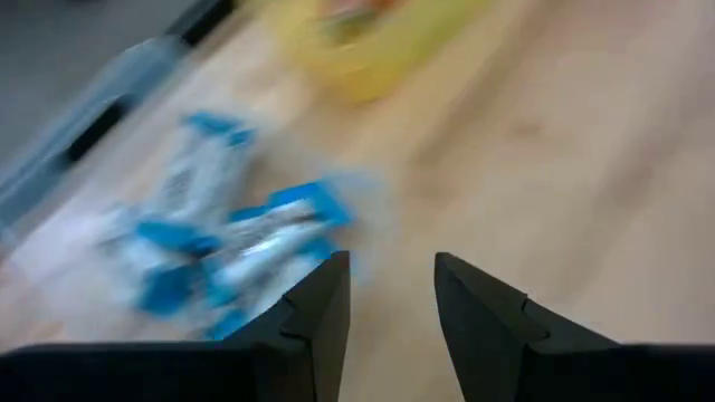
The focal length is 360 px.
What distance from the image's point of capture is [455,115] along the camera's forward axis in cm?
25.3

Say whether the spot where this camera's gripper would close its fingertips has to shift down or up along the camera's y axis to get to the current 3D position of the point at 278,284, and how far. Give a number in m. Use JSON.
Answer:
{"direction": "down", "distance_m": 0.027}

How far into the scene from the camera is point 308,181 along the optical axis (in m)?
0.253

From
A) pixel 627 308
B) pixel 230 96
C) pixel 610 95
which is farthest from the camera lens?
pixel 230 96

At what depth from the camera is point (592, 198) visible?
0.711 feet

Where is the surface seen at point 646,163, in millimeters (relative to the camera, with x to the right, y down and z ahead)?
(174, -25, 218)

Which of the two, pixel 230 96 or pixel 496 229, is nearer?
pixel 496 229

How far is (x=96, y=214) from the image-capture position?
277 mm

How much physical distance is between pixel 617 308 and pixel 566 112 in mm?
126

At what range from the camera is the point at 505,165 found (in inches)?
9.20

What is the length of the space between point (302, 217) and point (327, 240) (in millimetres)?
22

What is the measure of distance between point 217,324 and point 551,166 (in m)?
0.225

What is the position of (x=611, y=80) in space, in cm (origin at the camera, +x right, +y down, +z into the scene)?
(16.9, -8.3, 24.1)

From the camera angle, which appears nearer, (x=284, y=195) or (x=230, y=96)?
(x=284, y=195)

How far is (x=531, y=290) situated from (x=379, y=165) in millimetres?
122

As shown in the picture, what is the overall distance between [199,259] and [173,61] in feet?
0.636

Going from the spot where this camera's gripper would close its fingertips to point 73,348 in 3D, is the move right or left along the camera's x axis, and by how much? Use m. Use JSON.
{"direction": "left", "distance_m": 0.038}

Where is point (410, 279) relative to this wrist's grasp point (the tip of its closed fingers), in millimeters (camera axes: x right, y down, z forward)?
(20, 27, 110)

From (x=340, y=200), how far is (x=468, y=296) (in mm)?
154

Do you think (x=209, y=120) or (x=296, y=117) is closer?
(x=209, y=120)

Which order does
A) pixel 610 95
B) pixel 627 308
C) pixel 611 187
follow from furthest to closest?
1. pixel 610 95
2. pixel 611 187
3. pixel 627 308

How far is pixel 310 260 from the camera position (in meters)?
0.212

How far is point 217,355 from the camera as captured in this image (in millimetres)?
34

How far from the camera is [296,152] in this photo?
0.871 feet

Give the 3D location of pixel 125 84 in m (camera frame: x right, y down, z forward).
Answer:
(-0.199, -0.102, 0.304)

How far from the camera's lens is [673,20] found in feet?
0.813

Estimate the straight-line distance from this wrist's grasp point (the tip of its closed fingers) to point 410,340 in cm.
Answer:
11.7
